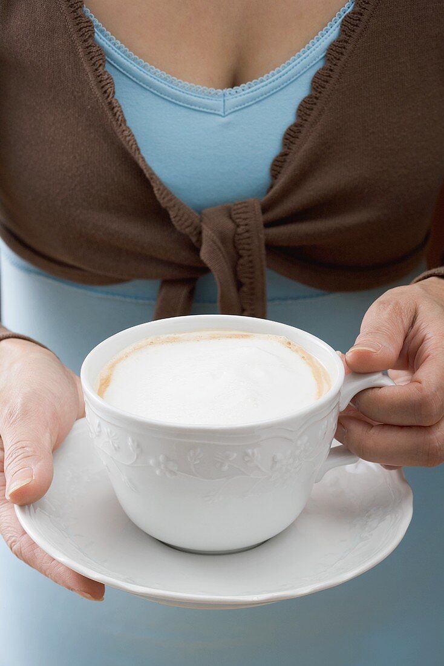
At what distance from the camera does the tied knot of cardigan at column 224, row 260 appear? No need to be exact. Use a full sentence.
Measured from the camera, the tied knot of cardigan at column 224, row 260 is 567 millimetres away.

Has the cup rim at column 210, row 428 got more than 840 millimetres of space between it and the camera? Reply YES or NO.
NO

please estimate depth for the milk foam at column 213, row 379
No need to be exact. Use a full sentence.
Measured from the camera, the milk foam at column 213, row 379 is 414 millimetres away.

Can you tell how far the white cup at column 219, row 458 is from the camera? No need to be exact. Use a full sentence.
From the viewpoint of this photo, the white cup at column 219, row 458 is 382 millimetres away.

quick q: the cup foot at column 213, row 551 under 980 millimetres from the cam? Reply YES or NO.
YES

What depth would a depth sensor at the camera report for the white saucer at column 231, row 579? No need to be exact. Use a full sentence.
From the viewpoint of this photo, the white saucer at column 231, row 579 is 402 millimetres away.

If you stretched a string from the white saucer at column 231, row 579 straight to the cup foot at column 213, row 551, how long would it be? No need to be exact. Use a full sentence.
The Euclidean distance from the white saucer at column 231, row 579 to the cup foot at column 213, row 551 measures 17 millimetres.

